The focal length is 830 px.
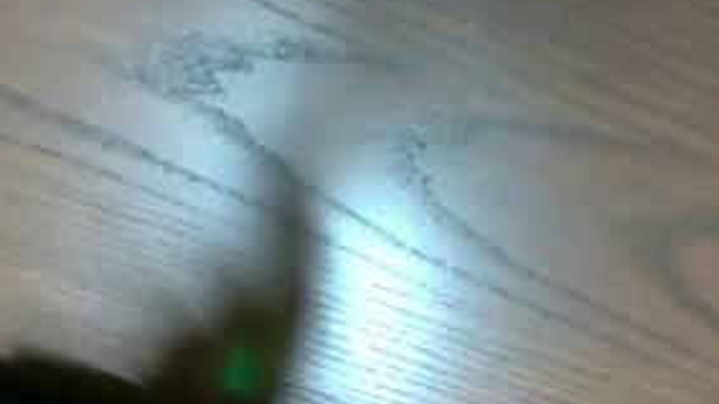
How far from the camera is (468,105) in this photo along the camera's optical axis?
0.33 metres

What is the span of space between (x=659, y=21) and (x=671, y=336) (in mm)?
147

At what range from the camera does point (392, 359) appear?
385 millimetres

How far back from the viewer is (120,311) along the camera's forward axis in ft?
1.25

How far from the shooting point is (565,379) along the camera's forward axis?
0.39 metres

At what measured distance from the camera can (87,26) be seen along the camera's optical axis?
321 millimetres

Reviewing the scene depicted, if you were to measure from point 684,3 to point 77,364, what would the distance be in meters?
0.31

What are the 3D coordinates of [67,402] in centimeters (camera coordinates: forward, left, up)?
(40.4, 13.8, -9.4)

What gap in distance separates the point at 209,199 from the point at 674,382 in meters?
0.23

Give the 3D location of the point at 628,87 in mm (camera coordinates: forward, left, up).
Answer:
(319, -106, 45)

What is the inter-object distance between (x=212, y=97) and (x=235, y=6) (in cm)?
3.9

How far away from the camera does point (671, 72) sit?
315 millimetres

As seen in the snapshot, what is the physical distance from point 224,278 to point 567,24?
183 millimetres

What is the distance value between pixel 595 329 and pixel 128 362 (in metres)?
0.21

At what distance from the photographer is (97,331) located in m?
0.39

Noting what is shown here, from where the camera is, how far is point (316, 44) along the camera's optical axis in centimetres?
31.8

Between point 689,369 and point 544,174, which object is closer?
point 544,174

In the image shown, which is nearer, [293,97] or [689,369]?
[293,97]

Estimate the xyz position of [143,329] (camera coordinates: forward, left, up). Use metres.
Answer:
(0.386, 0.098, -0.057)

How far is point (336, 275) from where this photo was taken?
0.37 m
